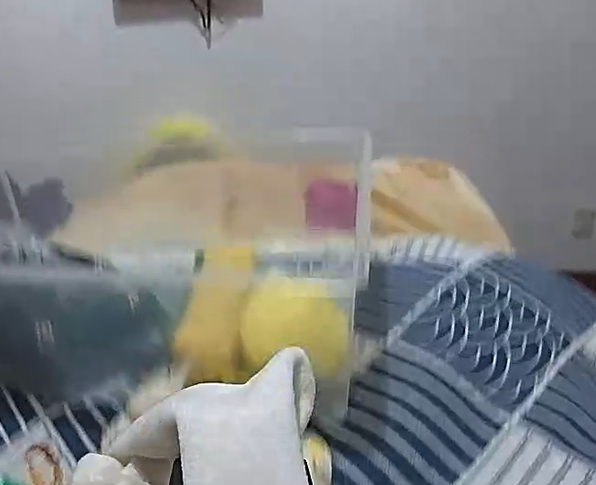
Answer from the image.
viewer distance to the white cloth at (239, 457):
0.098 m
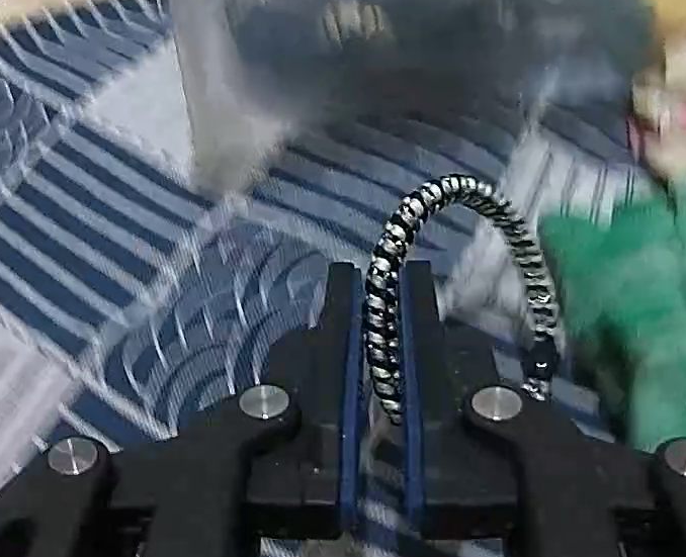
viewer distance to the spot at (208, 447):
0.078 m
